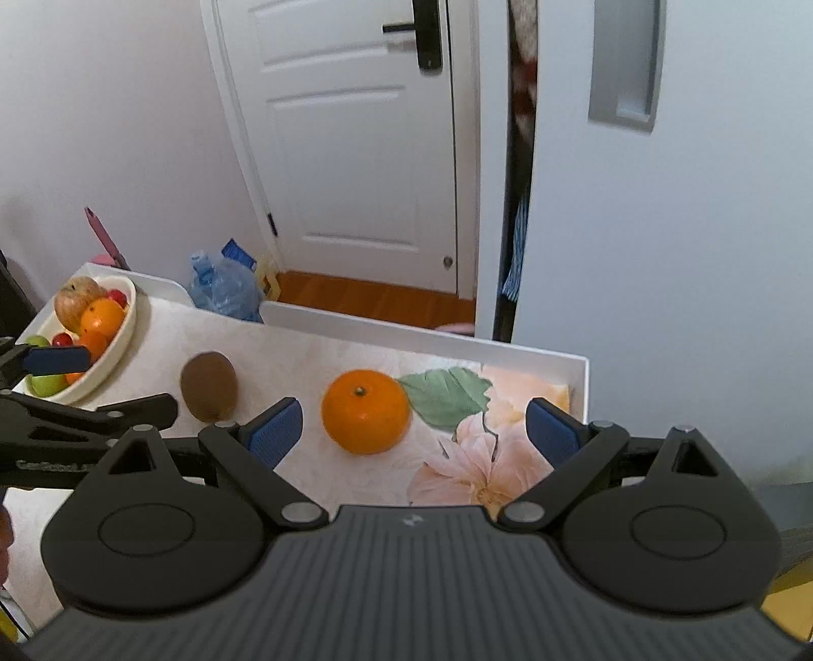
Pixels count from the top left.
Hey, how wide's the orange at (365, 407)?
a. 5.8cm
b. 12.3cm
a

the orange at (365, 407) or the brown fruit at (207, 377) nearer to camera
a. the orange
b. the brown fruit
a

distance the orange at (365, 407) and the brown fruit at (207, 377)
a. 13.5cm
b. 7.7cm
a

